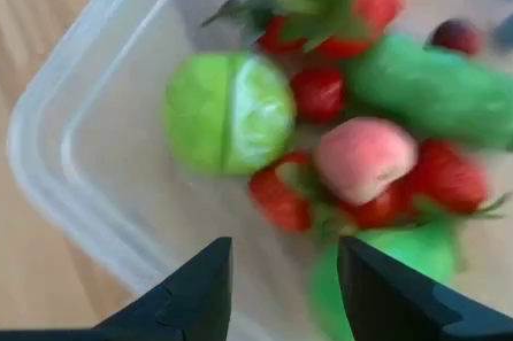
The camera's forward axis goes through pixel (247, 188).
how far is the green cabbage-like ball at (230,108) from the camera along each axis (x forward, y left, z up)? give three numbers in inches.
[5.1, 0.3, 1.1]

